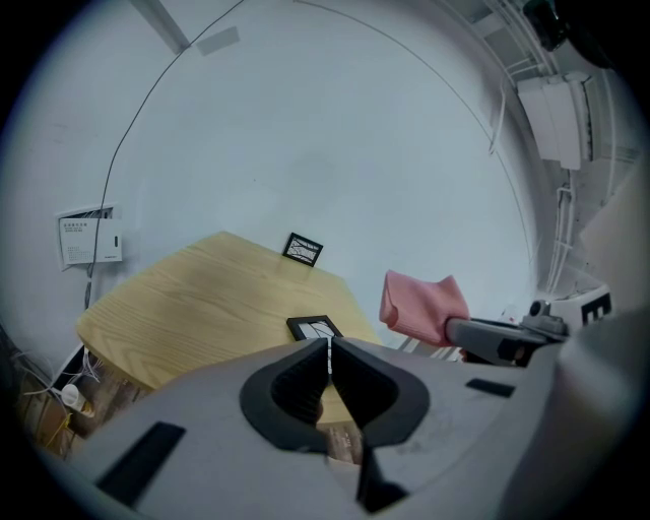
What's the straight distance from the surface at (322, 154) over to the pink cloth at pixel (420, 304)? About 0.627 meters.
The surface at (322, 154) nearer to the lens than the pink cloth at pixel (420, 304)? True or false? False.
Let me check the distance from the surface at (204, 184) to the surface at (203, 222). About 0.164 meters.
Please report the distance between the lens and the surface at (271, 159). About 0.523 meters.
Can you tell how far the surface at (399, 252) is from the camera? About 0.759 meters.
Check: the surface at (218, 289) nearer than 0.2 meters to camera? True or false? False.
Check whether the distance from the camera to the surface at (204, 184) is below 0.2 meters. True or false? False.
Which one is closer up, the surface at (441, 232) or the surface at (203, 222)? The surface at (203, 222).
